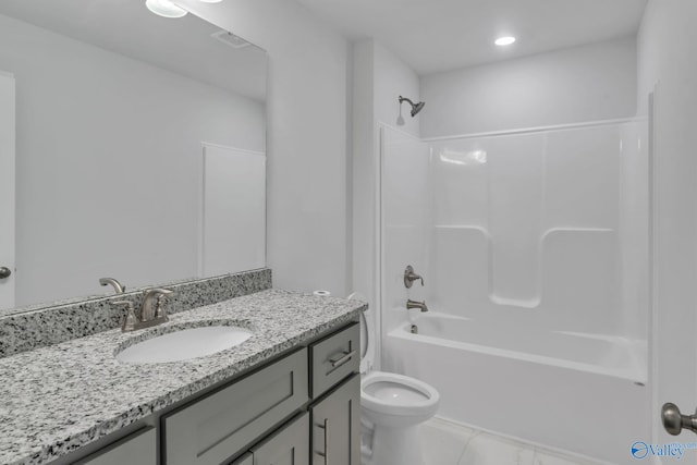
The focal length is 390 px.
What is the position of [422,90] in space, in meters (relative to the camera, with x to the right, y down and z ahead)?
(0.63, -1.22, 3.34)

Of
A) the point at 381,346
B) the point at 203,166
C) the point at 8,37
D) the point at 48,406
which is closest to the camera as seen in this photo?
the point at 48,406

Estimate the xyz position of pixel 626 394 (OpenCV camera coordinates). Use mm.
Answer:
(1453, 848, 2023)

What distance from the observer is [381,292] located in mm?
2633

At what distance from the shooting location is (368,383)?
7.19 ft

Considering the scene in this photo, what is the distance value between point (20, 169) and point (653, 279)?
8.16 feet

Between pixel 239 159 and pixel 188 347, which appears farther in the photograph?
pixel 239 159

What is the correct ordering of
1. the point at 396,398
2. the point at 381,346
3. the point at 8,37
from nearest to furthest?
the point at 8,37, the point at 396,398, the point at 381,346

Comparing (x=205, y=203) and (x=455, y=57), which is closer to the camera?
(x=205, y=203)

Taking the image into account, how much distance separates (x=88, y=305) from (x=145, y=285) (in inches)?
8.0

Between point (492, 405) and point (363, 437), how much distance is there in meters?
0.82

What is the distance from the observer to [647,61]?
2141mm

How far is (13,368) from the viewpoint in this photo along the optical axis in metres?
0.92

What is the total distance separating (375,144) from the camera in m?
2.54

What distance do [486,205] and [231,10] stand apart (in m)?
2.32

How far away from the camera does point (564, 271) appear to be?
287 centimetres

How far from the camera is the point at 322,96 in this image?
228 cm

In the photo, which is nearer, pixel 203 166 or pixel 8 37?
pixel 8 37

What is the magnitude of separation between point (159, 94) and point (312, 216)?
1012mm

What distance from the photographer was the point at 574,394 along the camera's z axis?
213 centimetres

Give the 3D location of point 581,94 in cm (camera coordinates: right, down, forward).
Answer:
(168, -100, 279)

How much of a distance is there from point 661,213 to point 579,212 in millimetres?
1215

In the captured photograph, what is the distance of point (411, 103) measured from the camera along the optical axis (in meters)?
2.98
